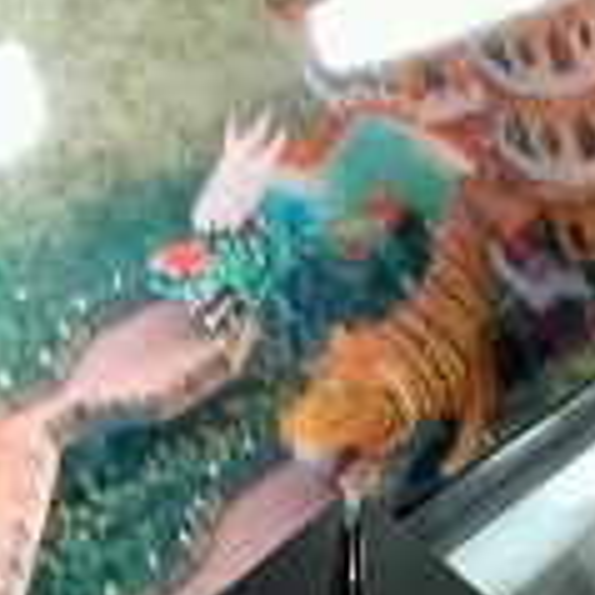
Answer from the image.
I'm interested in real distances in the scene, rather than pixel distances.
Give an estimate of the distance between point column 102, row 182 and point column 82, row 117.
2.8 centimetres
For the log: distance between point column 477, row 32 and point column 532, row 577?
30.6 centimetres
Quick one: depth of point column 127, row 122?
52.6 centimetres
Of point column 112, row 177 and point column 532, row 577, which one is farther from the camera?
point column 532, row 577
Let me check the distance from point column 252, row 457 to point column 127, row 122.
15.7 centimetres
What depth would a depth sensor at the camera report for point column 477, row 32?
68.4 centimetres
